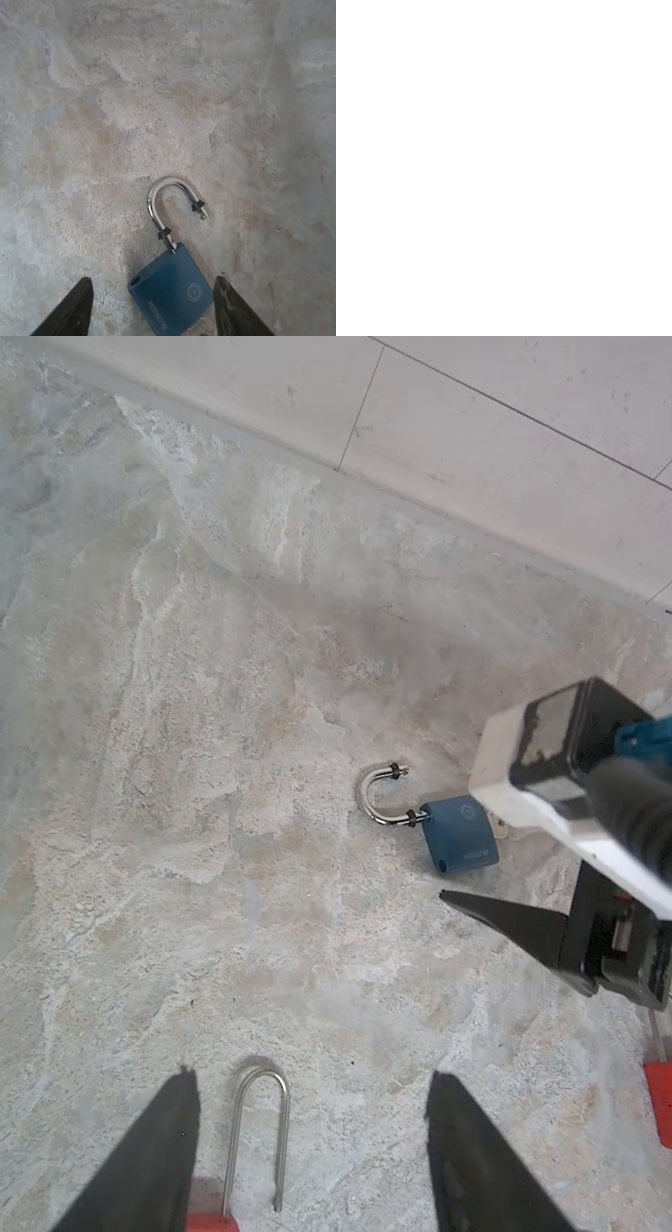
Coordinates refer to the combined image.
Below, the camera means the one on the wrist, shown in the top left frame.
Say how the jaws should travel, in their own frame, to arrive at the unlatched steel shackle at column 151, row 202. Answer in cm.
0.4 cm to the right; 1.3 cm up; 5.3 cm forward.
